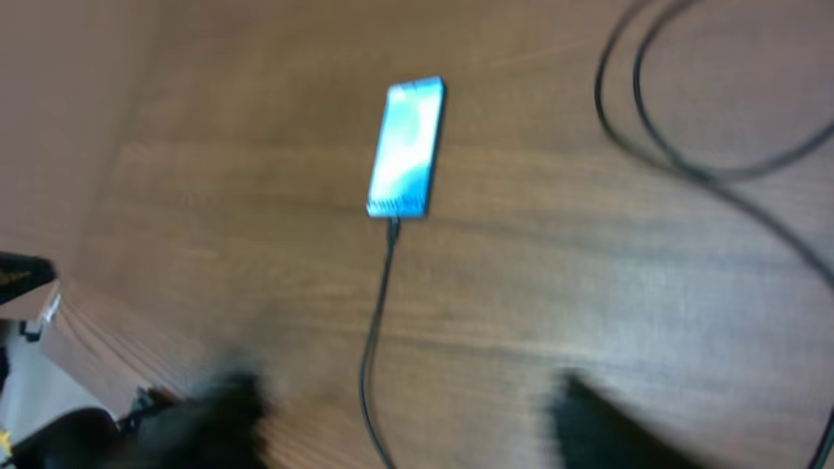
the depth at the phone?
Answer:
about 45.3 cm
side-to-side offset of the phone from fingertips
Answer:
1.6 cm left
